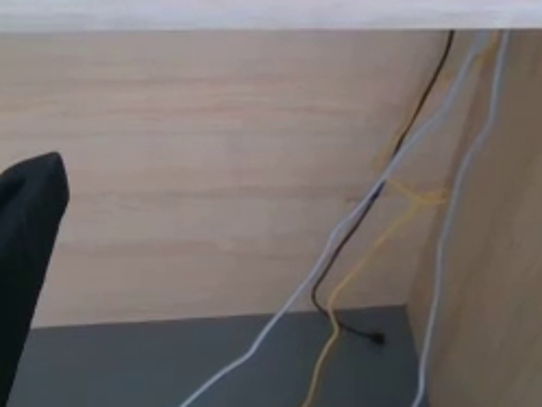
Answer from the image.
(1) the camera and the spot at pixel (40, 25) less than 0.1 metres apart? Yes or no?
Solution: no
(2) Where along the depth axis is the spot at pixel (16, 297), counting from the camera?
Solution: 10.9 centimetres
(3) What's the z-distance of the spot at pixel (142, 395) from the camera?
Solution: 114.6 centimetres
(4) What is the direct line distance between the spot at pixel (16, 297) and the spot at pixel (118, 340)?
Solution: 113.7 centimetres
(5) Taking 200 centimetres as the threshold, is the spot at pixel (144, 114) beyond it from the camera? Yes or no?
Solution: no
